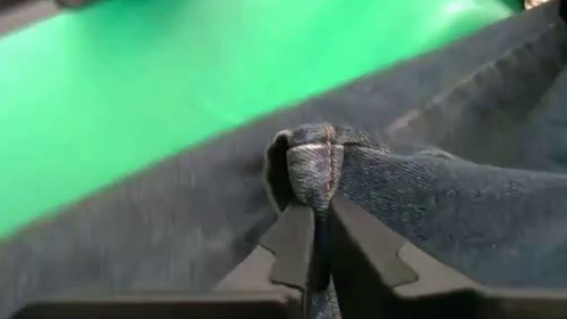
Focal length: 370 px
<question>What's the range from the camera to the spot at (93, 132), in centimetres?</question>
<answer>Roughly 12.4 cm.</answer>
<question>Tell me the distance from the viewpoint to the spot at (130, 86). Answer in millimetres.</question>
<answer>The camera is 136 mm from the spot at (130, 86).</answer>
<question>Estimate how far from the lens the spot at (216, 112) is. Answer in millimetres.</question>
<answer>Looks like 149 mm.</answer>
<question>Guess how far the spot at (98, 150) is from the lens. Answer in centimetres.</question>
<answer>12.2 cm from the camera.</answer>
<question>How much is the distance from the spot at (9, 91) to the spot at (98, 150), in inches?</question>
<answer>Somewhere around 1.3 in.</answer>
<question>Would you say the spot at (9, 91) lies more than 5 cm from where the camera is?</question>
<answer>yes</answer>
